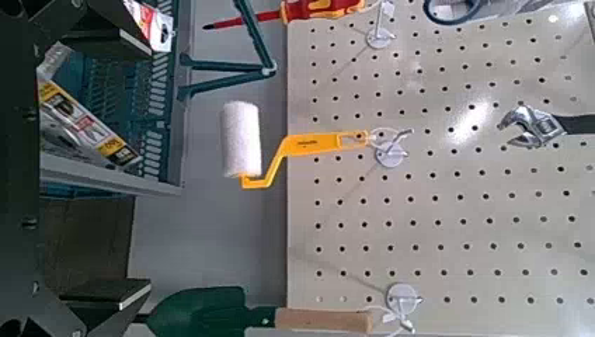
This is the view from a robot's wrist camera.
What is the depth value of the point at (552, 58)?
Options: 38.4 centimeters | 19.7 centimeters
Answer: 38.4 centimeters
What's the as-the-crow-flies distance from the point at (434, 184) to the point at (552, 58)?
Options: 12.8 centimeters | 22.5 centimeters | 7.3 centimeters
Answer: 22.5 centimeters
Tell me the distance between the point at (320, 214) and the point at (515, 322).
Options: 24.1 centimeters | 13.7 centimeters | 7.8 centimeters
Answer: 24.1 centimeters
Where along the depth axis is the point at (515, 322), counting from the camera?
Options: 18.9 centimeters | 32.5 centimeters
Answer: 32.5 centimeters
Which has more distance from the camera: the point at (535, 62) or the point at (576, 304)?
Options: the point at (576, 304) | the point at (535, 62)
Answer: the point at (535, 62)
What depth does the camera see the point at (491, 226) at?
Options: 144.2 centimeters | 56.2 centimeters | 90.0 centimeters | 35.0 centimeters
Answer: 35.0 centimeters
